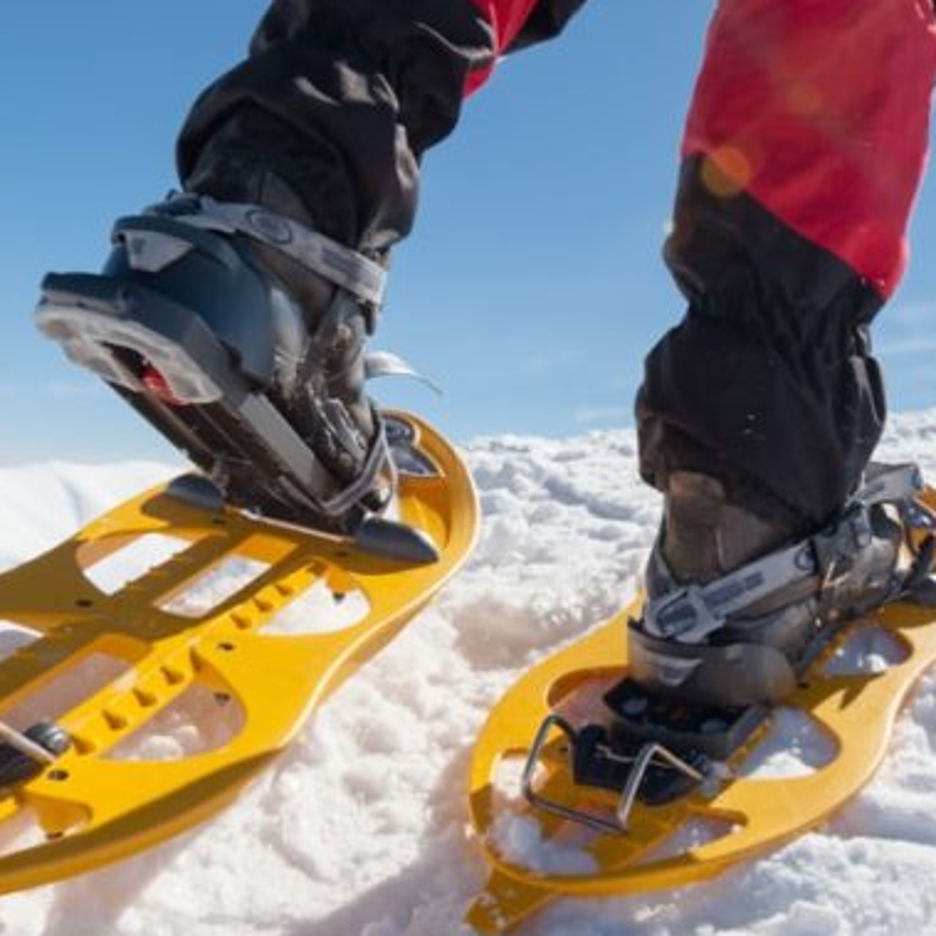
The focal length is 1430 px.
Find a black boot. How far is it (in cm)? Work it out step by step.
Location: (240, 351)
Endpoints: (117, 225), (386, 500)
Size in the image = sqrt((386 - 117)**2 + (500 - 225)**2) = 385 px
Actual size ~ 24.0 cm
Depth = focal length * actual size / size in the image = 1430 * 24.0 / 385 = 89.1 cm
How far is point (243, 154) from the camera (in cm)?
91.2
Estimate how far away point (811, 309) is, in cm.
88.3
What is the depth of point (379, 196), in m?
0.938
